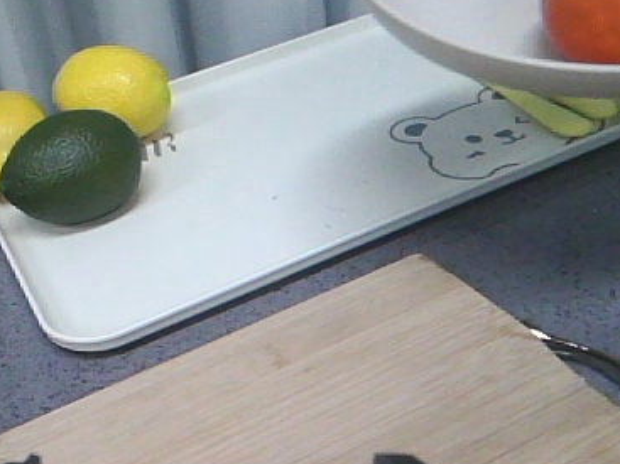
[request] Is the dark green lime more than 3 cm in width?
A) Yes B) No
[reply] A
